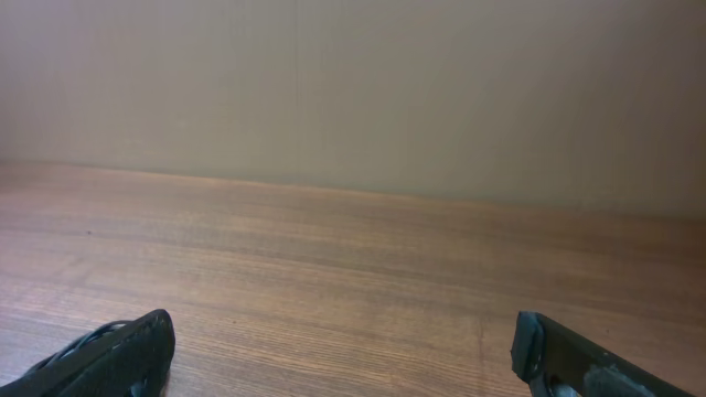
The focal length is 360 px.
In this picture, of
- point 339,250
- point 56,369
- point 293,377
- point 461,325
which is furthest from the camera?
point 339,250

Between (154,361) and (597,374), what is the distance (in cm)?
9.5

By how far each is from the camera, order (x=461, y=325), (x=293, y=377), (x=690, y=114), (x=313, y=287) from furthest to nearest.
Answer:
(x=690, y=114) > (x=313, y=287) > (x=461, y=325) > (x=293, y=377)

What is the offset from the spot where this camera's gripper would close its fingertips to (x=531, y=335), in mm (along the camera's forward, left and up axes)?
(-6, -46, 0)

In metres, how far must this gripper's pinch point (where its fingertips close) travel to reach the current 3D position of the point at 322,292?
0.306

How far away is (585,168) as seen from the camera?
0.558m

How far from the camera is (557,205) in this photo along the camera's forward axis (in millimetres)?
591

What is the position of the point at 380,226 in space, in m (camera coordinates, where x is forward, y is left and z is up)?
(0.525, -0.045, -0.042)

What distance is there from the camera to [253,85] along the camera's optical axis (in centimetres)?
61.6

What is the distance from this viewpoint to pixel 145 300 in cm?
37.7

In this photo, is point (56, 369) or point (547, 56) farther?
point (547, 56)

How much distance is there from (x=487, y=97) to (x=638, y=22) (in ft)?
0.671

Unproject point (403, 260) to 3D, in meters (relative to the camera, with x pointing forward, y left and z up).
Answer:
(0.447, -0.067, -0.079)

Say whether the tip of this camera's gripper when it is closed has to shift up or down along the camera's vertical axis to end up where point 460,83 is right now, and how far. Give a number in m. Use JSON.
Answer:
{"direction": "up", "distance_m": 0.210}

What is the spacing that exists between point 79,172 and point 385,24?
65.7 centimetres

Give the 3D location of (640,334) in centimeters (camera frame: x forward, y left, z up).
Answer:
(33.8, -27.8, -13.1)

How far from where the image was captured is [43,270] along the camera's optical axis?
1.388 feet

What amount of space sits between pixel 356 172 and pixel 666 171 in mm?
478

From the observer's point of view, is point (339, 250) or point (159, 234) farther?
point (159, 234)

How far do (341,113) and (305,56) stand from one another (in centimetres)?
10.7

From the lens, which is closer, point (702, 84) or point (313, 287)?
point (313, 287)

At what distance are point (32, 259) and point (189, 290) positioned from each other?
8.84 inches

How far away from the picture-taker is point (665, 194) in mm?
548

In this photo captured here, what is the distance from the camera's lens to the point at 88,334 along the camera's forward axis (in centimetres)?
32.3

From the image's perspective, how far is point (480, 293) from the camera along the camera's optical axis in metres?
0.391

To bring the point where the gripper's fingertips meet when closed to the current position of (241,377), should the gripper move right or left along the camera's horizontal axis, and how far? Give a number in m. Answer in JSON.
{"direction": "left", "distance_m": 0.089}

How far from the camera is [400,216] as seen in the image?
0.555m
